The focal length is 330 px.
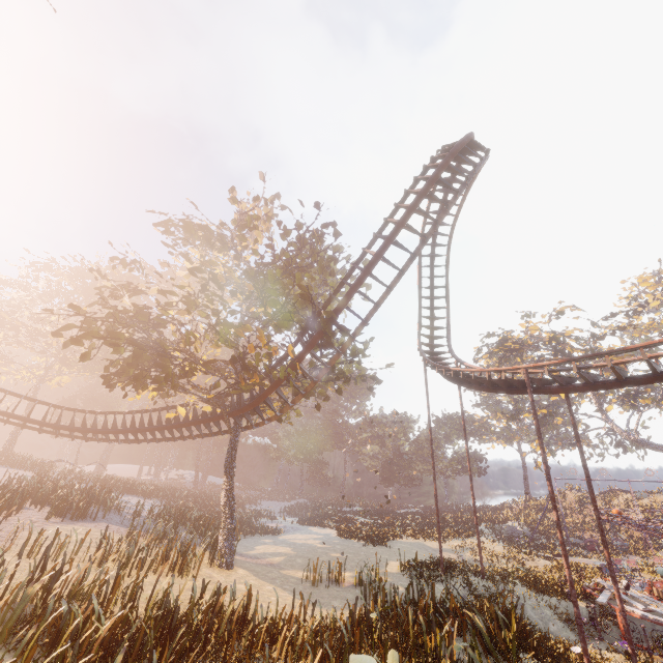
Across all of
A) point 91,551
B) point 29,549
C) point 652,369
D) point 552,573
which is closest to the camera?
point 652,369

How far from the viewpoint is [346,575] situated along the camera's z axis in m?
17.2

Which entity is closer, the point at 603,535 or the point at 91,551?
the point at 603,535

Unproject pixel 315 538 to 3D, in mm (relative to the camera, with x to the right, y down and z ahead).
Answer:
(-1277, 16433, 26359)

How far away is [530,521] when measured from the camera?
41219 mm

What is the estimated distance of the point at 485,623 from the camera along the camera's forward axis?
10062 millimetres

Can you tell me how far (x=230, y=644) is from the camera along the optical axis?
796 centimetres

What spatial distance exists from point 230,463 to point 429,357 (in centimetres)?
1429

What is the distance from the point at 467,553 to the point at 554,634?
12.0 meters

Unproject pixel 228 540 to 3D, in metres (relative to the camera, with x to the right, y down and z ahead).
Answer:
(-4.92, 9.96, 15.81)

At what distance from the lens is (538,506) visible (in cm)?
4881

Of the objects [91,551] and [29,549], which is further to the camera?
[91,551]

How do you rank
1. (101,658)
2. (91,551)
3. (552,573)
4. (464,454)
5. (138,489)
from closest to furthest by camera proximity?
(101,658), (91,551), (552,573), (138,489), (464,454)

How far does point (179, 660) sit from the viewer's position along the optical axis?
716cm

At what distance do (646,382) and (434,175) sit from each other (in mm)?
11021

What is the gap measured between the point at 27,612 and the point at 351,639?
8280mm

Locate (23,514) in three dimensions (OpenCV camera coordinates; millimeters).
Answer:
(-14570, 8644, 15672)

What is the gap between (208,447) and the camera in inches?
2645

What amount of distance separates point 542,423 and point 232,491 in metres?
46.5

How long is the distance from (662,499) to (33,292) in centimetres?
7554

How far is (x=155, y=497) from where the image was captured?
34.4 metres

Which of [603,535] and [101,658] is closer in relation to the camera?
[101,658]

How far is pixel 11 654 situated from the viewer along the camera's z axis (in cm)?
612
